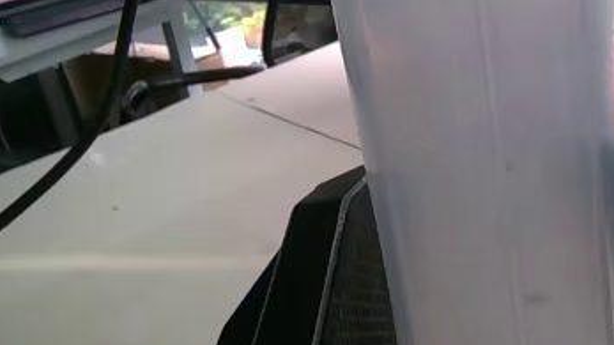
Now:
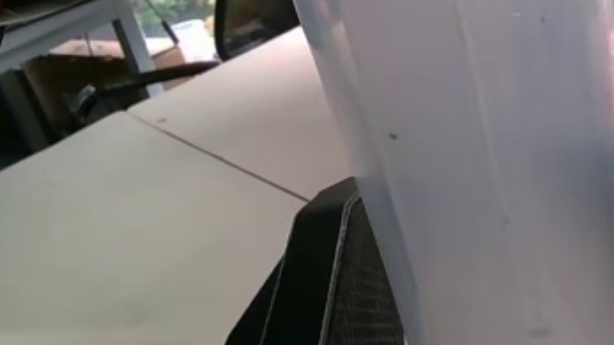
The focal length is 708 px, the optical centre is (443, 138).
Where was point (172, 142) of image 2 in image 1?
[258, 119]
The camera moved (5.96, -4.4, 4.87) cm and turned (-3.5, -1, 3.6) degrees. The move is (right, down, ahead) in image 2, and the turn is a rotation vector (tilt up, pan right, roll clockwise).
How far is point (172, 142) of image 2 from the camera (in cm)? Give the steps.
In image 1: (258, 119)
Lens distortion: small
Corrected for the turn = (258, 119) rotated by (3.5, 1, -3.6) degrees = (268, 87)
Disparity in x = 268 - 172 = 96 px
Pixels from centre = 268 - 443 = -175 px
Depth = (focal length * move right - pixels from centre * move ahead) / disparity = (708 * 5.96 - (-175) * 4.87) / 96 = (4219.68 - (-852.25)) / 96 = 5071.93 / 96 = 52.8 cm
